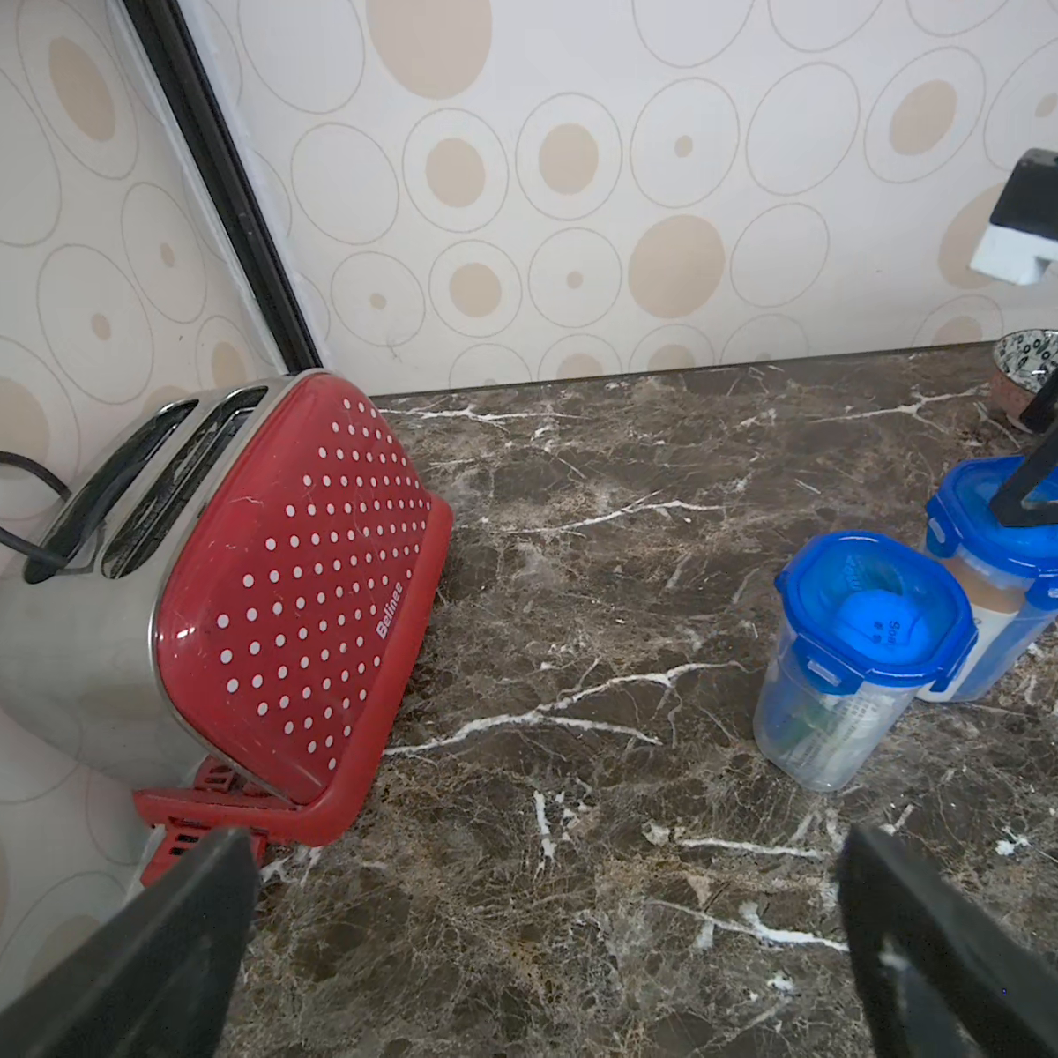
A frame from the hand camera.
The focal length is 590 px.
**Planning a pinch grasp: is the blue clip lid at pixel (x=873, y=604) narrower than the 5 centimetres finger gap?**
no

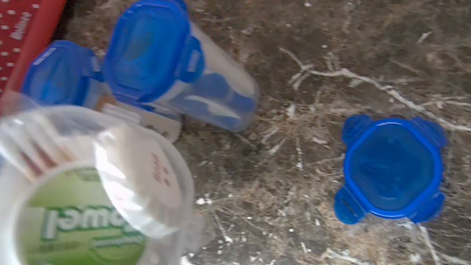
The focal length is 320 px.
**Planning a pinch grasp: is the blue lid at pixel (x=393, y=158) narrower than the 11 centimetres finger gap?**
yes

